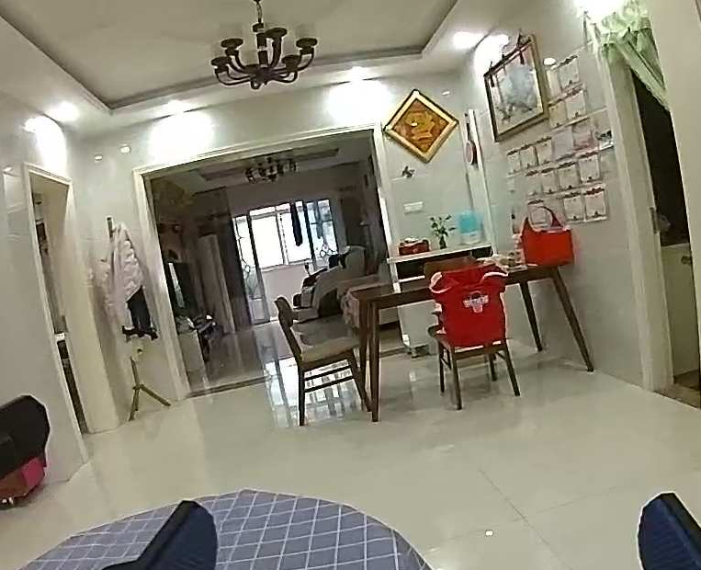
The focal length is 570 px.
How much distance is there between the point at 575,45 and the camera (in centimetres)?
283.4

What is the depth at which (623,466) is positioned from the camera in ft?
6.398

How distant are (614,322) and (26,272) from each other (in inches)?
142.86

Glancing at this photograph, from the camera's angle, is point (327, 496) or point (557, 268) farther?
point (557, 268)

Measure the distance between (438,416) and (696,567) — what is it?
3.126m

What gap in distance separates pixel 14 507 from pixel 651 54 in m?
4.145

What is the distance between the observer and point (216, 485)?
8.790 feet

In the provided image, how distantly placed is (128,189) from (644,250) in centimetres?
405.3

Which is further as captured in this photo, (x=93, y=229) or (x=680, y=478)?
(x=93, y=229)

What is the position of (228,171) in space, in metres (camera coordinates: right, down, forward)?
(-1.192, -1.105, 5.350)

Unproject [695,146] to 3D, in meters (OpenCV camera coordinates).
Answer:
(1.098, -0.485, 1.568)

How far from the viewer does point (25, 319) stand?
315.8cm

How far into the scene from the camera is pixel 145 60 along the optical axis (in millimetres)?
3659

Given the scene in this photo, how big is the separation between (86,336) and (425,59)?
354.6 centimetres

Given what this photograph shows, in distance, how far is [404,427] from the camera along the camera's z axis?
3.016m

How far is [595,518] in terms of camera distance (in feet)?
5.380

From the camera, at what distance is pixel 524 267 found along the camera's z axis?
3.397m

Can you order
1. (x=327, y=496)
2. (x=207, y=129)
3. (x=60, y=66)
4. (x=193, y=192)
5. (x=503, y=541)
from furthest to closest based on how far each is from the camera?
(x=193, y=192) > (x=207, y=129) > (x=60, y=66) > (x=327, y=496) > (x=503, y=541)

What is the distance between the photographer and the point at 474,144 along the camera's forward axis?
473.9cm

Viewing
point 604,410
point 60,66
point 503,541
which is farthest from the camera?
point 60,66

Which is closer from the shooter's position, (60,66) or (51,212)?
(60,66)

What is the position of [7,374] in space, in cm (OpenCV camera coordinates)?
(-220.2, 49.4, 310.3)

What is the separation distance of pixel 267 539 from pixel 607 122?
2.783 metres
